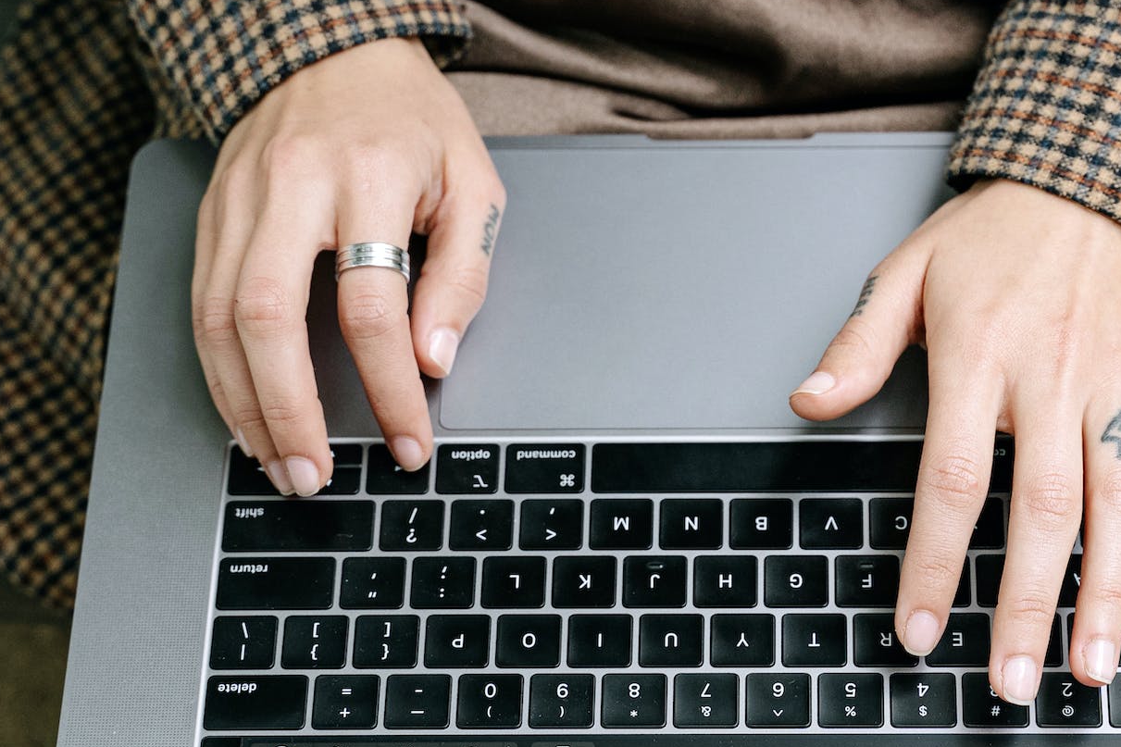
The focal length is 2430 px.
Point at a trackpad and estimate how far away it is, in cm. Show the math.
Pixel: (684, 280)
Endpoints: (338, 425), (945, 195)
Apparent size = √((945 − 338)² + (425 − 195)²) = 649 px
Actual size ≈ 18.4 cm
Depth = focal length × actual size / apparent size = 2430 × 18.4 / 649 = 68.9 cm
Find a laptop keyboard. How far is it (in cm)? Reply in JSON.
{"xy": [663, 628], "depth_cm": 64.7}
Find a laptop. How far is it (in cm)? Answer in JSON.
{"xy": [697, 571], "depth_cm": 65.1}
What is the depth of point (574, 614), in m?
0.649
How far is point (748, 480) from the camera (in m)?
0.659
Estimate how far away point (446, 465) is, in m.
0.668
